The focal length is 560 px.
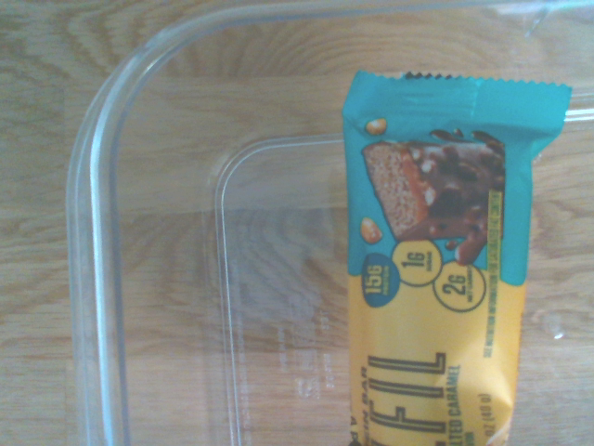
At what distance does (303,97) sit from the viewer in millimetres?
206

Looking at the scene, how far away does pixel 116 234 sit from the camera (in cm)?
20.2

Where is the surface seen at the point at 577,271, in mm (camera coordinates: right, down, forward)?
(100, 19, 204)

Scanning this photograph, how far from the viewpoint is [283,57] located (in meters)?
0.207

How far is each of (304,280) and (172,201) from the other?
5.6 cm

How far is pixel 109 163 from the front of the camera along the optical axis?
20.4cm

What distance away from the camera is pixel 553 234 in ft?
0.670

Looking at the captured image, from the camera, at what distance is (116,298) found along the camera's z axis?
20.1 cm

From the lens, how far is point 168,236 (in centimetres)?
20.3

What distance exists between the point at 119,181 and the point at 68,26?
2.36 inches

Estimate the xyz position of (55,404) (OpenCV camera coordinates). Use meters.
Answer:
(-0.085, 0.065, 0.198)

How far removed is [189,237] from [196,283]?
0.017m

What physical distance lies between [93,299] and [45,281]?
1.8 centimetres

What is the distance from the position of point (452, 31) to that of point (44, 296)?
17.5cm

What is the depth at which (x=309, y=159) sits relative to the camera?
8.07 inches

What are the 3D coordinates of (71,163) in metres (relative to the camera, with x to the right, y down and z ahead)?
(-0.081, -0.020, 0.203)

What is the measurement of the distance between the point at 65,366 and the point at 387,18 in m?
0.170

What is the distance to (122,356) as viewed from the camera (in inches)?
7.86
